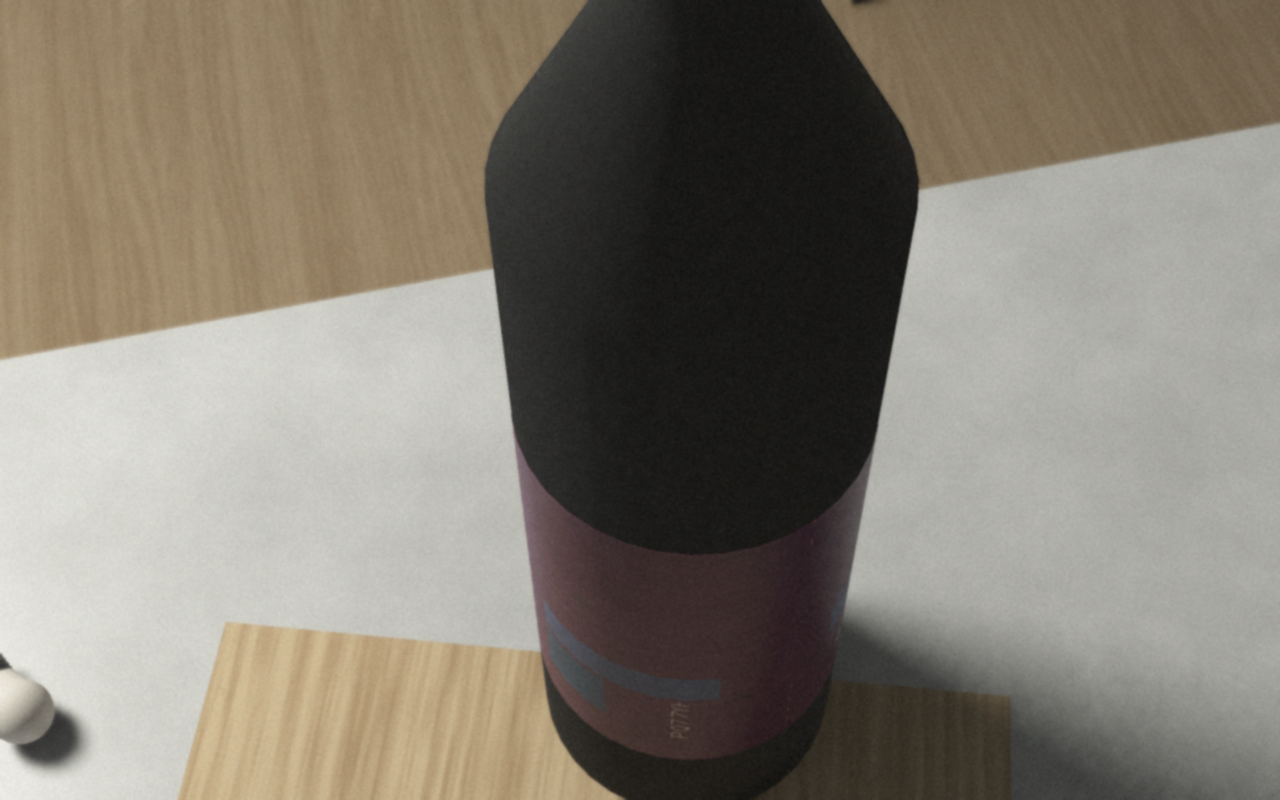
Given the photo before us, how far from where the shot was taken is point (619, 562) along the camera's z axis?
15.84 inches

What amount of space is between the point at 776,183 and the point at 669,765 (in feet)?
0.743

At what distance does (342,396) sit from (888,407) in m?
0.189

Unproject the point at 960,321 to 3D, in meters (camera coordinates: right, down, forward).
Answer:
(0.114, -0.028, 0.623)

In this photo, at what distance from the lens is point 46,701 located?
527 millimetres

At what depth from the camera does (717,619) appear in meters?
0.418

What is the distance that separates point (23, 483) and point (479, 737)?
18.4 centimetres

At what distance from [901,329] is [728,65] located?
32.9 centimetres

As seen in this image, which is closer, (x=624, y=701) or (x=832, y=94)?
(x=832, y=94)

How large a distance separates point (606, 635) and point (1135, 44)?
1.509m

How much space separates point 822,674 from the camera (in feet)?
1.598

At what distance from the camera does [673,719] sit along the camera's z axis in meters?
0.465

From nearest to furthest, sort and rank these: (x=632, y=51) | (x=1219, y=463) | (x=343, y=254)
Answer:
(x=632, y=51)
(x=1219, y=463)
(x=343, y=254)

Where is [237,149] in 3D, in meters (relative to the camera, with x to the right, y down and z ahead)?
(-0.397, -0.247, 1.719)

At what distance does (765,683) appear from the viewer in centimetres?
45.6

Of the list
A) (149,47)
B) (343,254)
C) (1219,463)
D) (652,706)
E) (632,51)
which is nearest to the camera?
(632,51)

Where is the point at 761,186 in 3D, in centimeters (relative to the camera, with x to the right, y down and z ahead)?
(2.2, -3.9, 31.5)

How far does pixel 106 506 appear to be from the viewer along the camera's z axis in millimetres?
582

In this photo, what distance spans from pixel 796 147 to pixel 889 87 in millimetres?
1486

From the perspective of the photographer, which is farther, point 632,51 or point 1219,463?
point 1219,463

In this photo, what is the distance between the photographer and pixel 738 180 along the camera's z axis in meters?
0.313

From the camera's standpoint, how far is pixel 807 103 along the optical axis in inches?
12.33

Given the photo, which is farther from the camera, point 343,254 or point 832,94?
point 343,254
